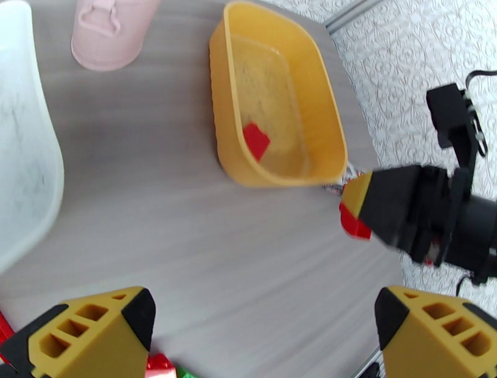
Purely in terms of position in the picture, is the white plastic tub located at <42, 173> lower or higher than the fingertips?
higher
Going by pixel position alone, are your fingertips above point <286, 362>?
yes
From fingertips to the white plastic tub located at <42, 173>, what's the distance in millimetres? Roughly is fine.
205
